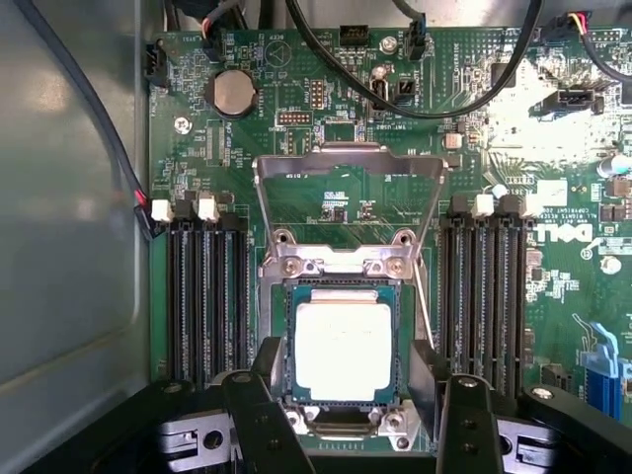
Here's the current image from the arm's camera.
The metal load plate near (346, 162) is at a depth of 12 cm.
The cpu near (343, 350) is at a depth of 17 cm.
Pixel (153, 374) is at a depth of 18 cm.
